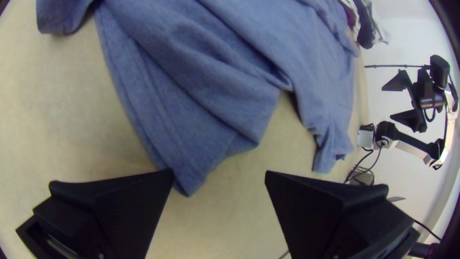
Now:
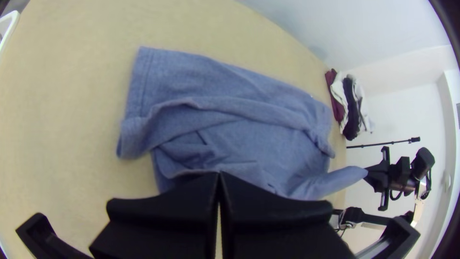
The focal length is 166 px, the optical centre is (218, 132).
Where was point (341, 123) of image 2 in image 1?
[354, 29]
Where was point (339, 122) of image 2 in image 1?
[351, 27]
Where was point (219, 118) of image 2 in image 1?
out of view
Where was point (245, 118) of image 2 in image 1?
out of view
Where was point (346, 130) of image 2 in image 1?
[360, 37]
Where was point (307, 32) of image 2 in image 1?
out of view
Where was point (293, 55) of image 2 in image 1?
out of view
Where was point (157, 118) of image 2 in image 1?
out of view
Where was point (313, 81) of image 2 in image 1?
out of view
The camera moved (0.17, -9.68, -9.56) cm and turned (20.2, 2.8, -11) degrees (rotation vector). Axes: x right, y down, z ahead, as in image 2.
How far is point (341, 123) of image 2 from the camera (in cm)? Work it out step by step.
In image 1: (354, 29)
Lens distortion: too large to triangulate
Estimated depth ≈ 58.8 cm
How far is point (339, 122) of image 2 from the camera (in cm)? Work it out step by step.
In image 1: (351, 27)
Lens distortion: too large to triangulate
Estimated depth ≈ 59.8 cm
